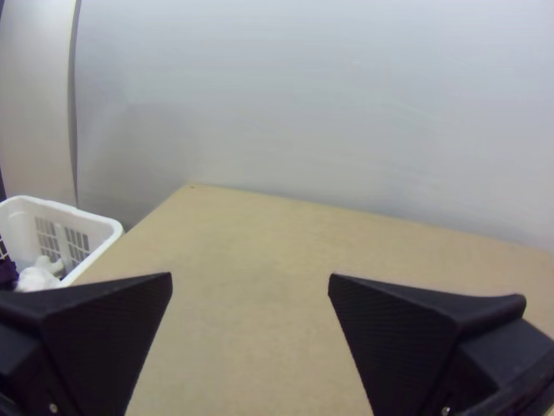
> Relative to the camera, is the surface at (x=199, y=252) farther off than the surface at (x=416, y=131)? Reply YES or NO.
NO
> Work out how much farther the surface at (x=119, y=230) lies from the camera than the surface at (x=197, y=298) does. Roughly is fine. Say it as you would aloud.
Four inches
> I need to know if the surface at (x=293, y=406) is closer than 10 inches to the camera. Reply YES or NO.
YES
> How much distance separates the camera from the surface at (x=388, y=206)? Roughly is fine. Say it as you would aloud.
Twenty-four inches
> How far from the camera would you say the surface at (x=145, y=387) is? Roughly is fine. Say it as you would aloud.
Seven inches
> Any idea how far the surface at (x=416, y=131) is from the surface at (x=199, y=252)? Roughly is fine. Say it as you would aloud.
Twenty-one inches
